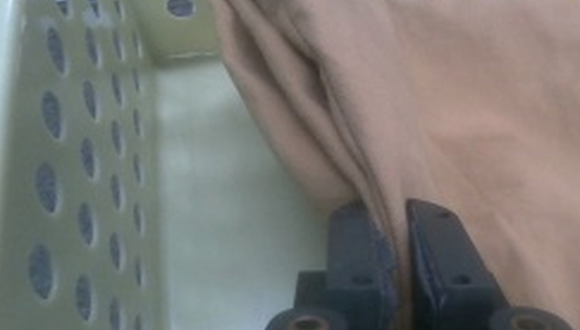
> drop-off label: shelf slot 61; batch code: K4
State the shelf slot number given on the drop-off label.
Shelf slot 61
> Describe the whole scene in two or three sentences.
A dark gripper with two jaws is pinching a fold of tan-brown cloth. The cloth hangs over the right side of the view, and a pale, yellowish-green basket with rows of oval holes in its side is on the left. The image is slightly blurry.
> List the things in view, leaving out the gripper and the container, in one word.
Cloth
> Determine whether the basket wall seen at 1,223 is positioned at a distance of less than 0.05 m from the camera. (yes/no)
no
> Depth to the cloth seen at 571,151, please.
0.140 m
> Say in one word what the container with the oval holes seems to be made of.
Plastic
